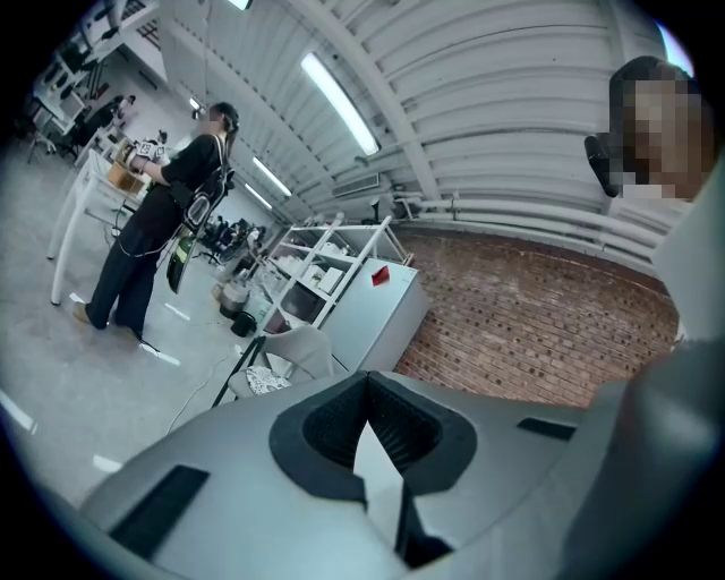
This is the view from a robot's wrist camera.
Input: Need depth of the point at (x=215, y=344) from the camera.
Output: 1.31m
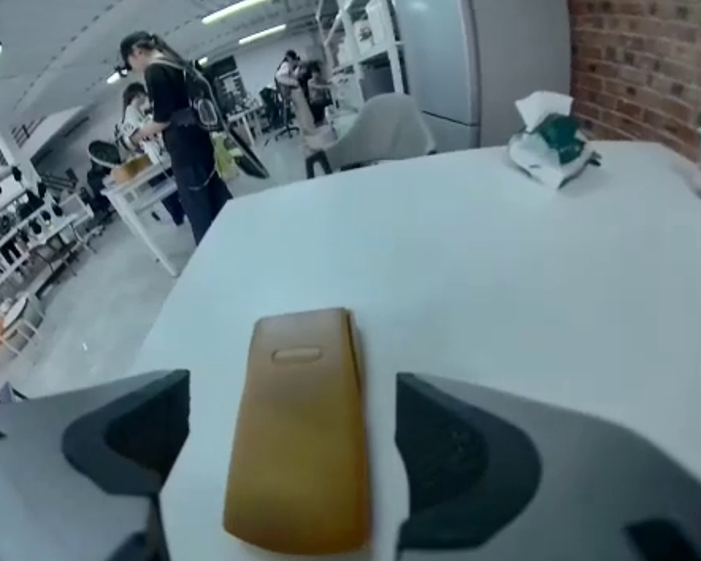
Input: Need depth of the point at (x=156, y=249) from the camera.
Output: 1.34m
